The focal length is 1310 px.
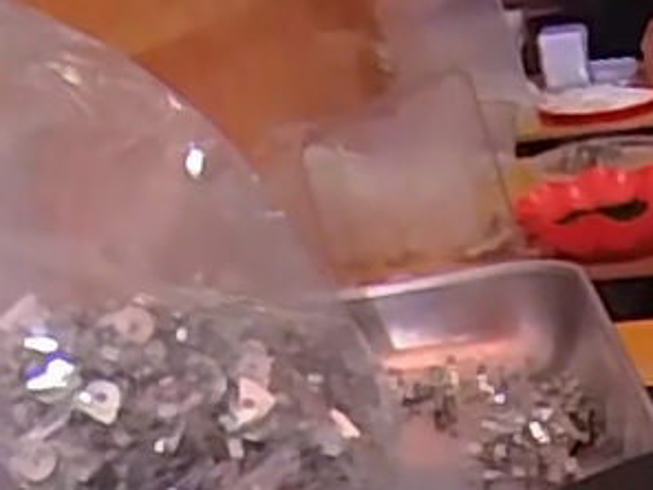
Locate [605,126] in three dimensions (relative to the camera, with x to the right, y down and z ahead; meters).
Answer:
(0.468, -0.200, 2.180)

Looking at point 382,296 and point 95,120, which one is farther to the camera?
point 382,296

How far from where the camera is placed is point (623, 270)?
1.521 metres

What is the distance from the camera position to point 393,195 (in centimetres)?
184.0

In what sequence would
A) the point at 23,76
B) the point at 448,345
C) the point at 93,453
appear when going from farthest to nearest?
the point at 448,345 > the point at 23,76 > the point at 93,453

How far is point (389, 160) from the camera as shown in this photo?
1755 mm

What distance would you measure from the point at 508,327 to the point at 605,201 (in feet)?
3.534

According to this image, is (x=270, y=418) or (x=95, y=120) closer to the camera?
(x=270, y=418)

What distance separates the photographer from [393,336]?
22.67 inches

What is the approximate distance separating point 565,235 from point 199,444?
1.176 meters

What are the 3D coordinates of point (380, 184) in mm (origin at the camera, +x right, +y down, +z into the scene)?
(74, -83, 1810)

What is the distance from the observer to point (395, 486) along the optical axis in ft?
1.499

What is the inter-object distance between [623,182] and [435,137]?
258 mm

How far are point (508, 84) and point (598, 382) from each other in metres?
2.032

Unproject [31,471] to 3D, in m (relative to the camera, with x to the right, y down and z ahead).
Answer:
(-0.079, 0.062, 0.376)

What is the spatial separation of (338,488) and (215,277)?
9.3cm

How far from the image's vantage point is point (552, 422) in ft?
1.618

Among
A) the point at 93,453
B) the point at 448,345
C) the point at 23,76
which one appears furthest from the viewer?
the point at 448,345

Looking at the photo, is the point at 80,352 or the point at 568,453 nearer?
the point at 80,352

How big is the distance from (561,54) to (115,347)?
2.421 m

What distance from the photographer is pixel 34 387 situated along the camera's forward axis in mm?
368

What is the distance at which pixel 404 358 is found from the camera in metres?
0.572

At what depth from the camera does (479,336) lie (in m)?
0.564
